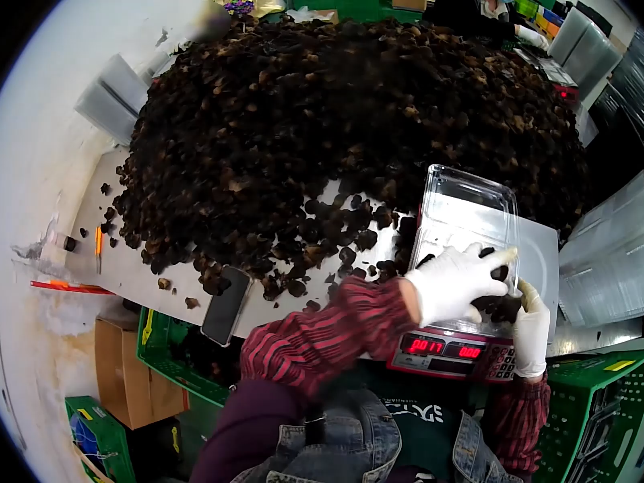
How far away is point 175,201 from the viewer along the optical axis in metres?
0.49

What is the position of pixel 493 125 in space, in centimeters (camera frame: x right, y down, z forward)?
(33.0, -23.7, 36.0)

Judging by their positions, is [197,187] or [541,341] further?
[197,187]

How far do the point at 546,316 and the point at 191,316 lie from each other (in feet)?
2.24

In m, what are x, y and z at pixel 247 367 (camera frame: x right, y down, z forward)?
(-0.095, 0.154, 0.268)

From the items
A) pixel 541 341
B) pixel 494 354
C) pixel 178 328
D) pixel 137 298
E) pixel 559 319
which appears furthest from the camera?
pixel 178 328

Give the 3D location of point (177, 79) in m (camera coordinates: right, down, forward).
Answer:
(-0.381, -0.417, 0.452)

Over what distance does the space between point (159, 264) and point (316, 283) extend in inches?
17.04

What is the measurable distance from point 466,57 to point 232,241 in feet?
2.16

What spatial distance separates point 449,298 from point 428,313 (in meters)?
0.03

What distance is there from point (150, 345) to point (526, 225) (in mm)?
1398

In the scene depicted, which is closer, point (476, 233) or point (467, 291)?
point (467, 291)

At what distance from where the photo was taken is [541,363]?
19.7 centimetres

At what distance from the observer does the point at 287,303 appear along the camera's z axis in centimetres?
47.7

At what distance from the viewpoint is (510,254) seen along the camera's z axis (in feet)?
0.83

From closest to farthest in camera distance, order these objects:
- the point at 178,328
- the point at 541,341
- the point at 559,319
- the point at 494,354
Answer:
the point at 541,341 < the point at 494,354 < the point at 559,319 < the point at 178,328

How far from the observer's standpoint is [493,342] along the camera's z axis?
0.32 meters

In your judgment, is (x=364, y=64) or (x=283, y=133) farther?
(x=283, y=133)

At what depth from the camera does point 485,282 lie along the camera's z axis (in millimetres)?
240

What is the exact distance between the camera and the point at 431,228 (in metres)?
0.37

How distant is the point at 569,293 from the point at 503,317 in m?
0.28

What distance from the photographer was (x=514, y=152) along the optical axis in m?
0.37

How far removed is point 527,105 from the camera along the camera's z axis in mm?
318
